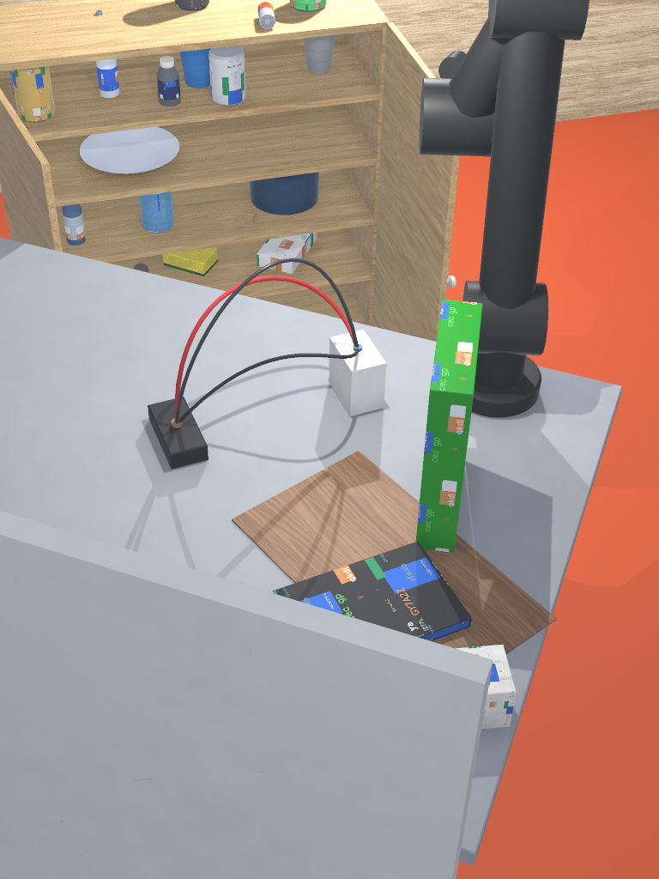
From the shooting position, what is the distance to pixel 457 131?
5.556 feet

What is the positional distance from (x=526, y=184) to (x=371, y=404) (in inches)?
15.86

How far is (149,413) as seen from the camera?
1820 millimetres

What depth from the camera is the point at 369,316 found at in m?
3.110

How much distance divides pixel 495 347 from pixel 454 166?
0.711 metres

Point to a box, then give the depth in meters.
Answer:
[448,424], 1.500 meters

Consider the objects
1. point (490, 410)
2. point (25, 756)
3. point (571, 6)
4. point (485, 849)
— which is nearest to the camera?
point (25, 756)

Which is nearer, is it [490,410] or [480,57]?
[480,57]

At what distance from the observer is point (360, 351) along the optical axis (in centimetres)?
182.5

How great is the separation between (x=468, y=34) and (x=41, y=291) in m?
2.069

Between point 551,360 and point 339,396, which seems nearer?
point 339,396

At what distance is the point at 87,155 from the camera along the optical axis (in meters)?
2.762

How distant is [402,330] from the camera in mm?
2883

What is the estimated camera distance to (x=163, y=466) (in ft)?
5.801

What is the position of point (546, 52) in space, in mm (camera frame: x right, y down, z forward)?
(276, -492, 1572)

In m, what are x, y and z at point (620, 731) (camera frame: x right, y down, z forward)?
(0.535, 0.537, 2.268)

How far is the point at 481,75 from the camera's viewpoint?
1634 mm

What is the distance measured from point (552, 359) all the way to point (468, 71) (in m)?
1.498
